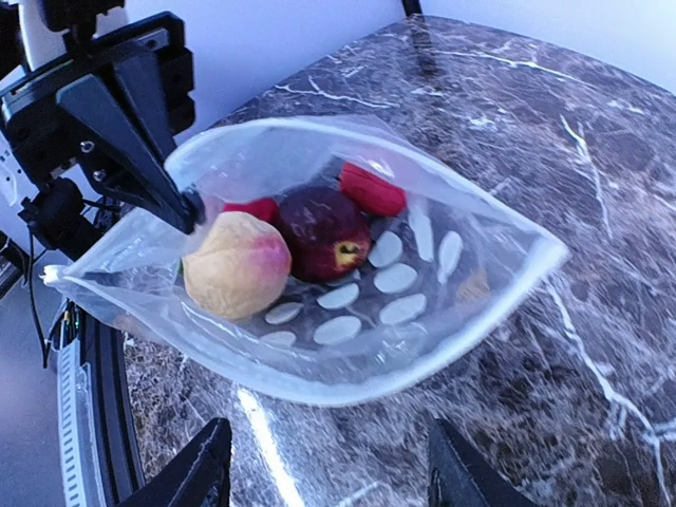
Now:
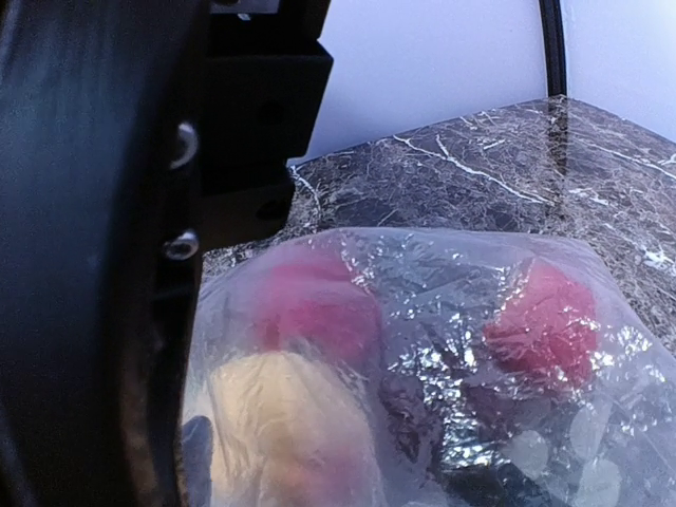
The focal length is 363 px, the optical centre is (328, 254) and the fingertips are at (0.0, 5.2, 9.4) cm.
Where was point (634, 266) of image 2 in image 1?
[459, 132]
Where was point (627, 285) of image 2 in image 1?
[453, 145]
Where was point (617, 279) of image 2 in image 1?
[445, 143]
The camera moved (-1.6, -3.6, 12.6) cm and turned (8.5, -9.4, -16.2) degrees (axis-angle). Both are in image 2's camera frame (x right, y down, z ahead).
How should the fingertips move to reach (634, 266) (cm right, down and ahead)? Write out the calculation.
Same point in image 1: (459, 132)
Lens distortion: too large to triangulate
Estimated depth ≈ 21.1 cm
Right of the camera ≈ 23.7 cm
Down from the camera ≈ 1.0 cm
From the fingertips = (right, down, depth) - fingertips = (23.7, 1.0, 21.1) - (0.0, 5.2, 9.4) = (23.7, -4.2, 11.7) cm
If I closed now, would that point be between the fingertips? no
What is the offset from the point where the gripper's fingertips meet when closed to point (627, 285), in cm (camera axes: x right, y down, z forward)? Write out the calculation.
Same point in image 1: (453, 145)
Lens distortion: too large to triangulate
Estimated depth ≈ 20.1 cm
Right of the camera ≈ 21.9 cm
Down from the camera ≈ 2.3 cm
From the fingertips = (right, down, depth) - fingertips = (21.9, 2.3, 20.1) - (0.0, 5.2, 9.4) = (21.9, -2.9, 10.7) cm
If I closed now, would that point be between the fingertips? no
